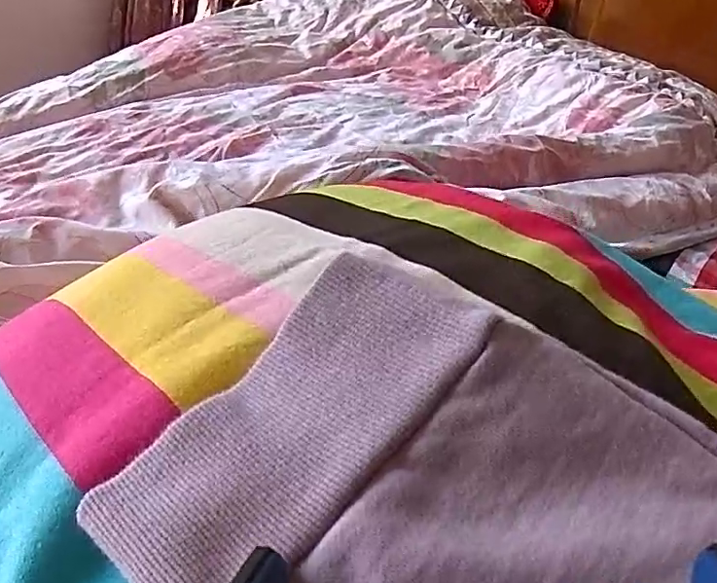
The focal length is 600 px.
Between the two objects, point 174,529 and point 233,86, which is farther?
point 233,86

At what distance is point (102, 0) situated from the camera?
1.708m

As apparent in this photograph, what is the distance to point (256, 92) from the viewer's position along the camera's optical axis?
1130mm

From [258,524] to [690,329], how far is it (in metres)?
0.299

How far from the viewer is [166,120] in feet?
3.172

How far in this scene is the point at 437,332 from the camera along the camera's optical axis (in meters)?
0.192

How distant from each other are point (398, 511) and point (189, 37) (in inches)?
52.30

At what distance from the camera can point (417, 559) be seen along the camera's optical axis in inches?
5.69

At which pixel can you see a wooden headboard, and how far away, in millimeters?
(691, 22), 1240 millimeters

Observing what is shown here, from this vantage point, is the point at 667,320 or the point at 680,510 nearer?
the point at 680,510

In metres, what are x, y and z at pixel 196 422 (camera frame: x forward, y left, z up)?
(0.179, 0.051, -0.038)

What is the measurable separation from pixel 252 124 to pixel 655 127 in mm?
723

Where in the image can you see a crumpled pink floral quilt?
(204, 149)

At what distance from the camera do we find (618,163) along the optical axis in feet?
2.955

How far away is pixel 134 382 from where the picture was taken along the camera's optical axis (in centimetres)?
20.9

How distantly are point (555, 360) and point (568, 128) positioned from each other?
102.1cm

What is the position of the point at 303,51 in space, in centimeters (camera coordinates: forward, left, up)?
(131.1, 14.8, 55.3)

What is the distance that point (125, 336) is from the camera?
9.21 inches

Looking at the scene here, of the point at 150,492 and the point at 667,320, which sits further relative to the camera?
the point at 667,320
